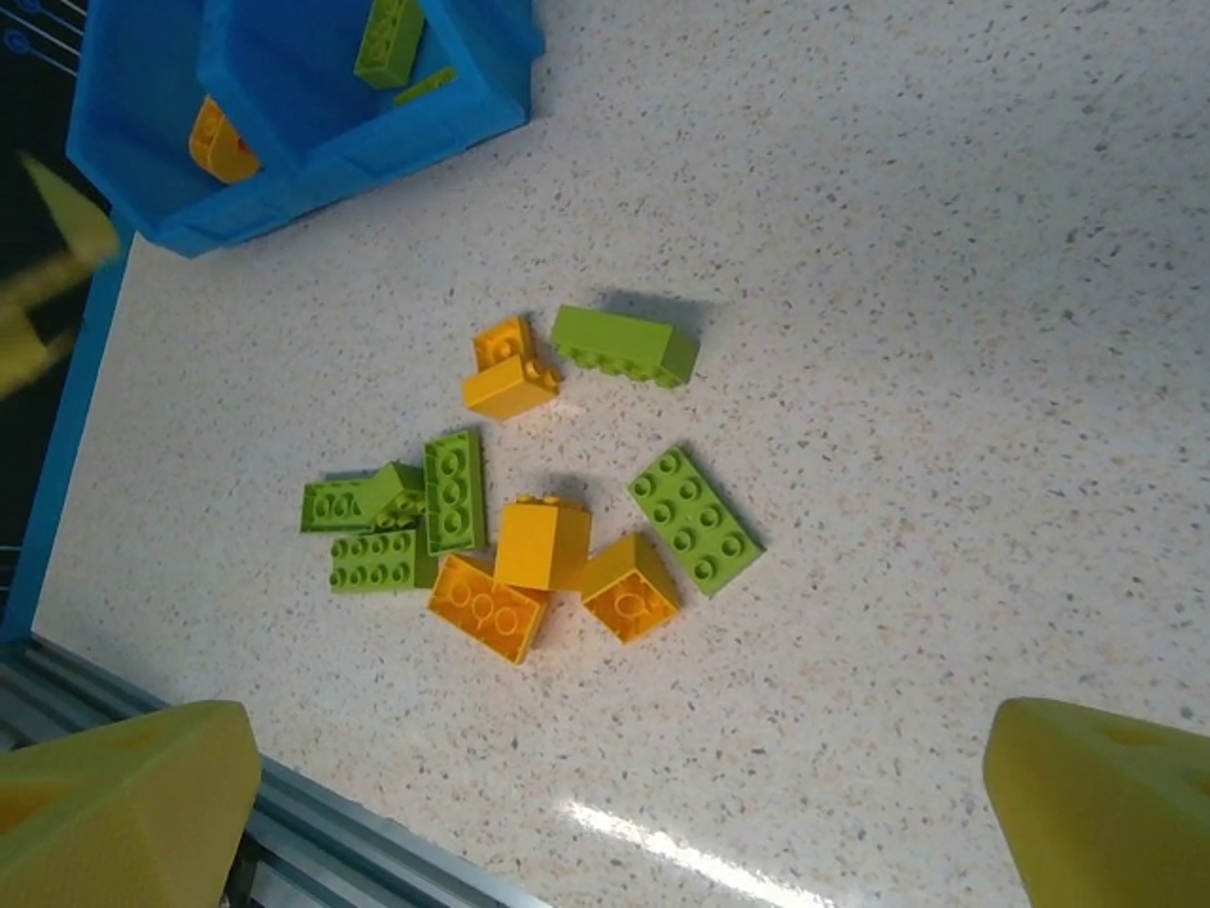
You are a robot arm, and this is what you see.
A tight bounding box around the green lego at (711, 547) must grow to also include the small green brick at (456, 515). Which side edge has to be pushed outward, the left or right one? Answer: left
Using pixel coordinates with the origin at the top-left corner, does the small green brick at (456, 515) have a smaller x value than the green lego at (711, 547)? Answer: yes
